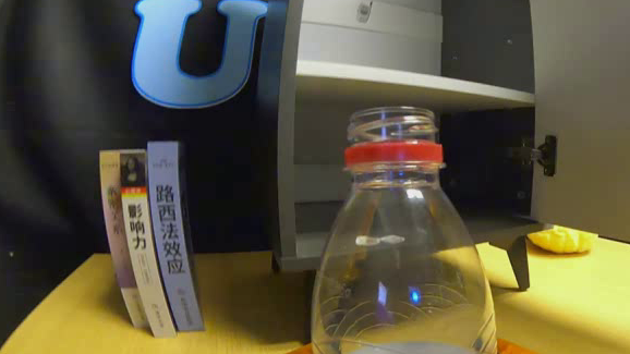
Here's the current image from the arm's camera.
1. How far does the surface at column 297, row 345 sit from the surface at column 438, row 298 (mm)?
353 millimetres.
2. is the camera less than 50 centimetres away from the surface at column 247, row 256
Nope.
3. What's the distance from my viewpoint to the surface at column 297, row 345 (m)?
0.373 metres.
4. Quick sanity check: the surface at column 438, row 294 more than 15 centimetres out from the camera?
Nope.
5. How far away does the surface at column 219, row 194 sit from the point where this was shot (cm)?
73.5 centimetres.
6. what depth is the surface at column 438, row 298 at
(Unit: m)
0.082 metres.
